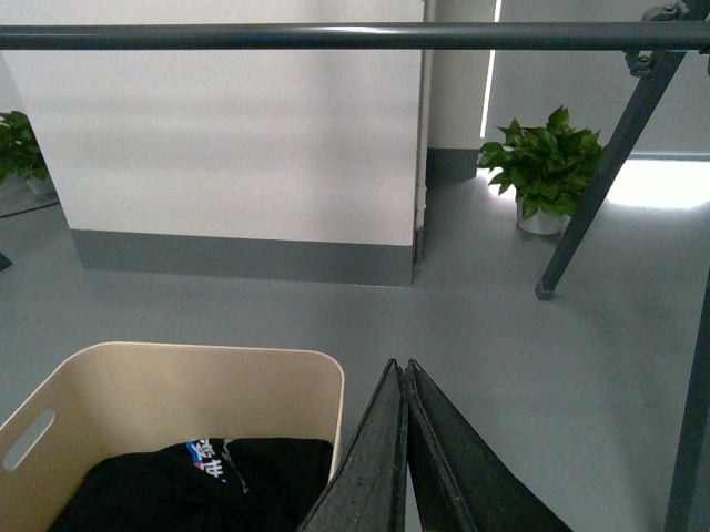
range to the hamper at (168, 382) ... 616mm
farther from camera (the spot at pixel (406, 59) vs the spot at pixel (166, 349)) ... the spot at pixel (406, 59)
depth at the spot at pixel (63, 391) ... 554mm
